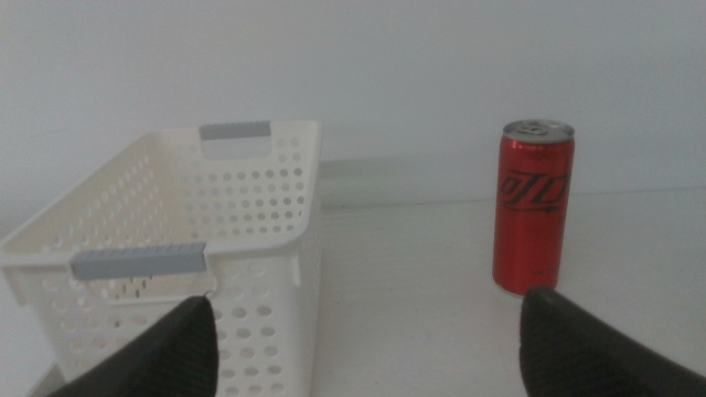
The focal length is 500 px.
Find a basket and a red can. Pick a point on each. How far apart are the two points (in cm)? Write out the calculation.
Basket: pixel (265, 204), depth ≈ 53.9 cm
Red can: pixel (534, 207), depth ≈ 39.4 cm
Offset across the image ≈ 23.9 cm
Depth offset = 53.9 - 39.4 = 14.5 cm
Straight-line distance = √(offset across the image² + depth offset²) = √(23.9² + 14.5²) = 28.0 cm
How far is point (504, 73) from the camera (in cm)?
58.0
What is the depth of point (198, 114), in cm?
58.7
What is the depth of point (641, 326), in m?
0.40
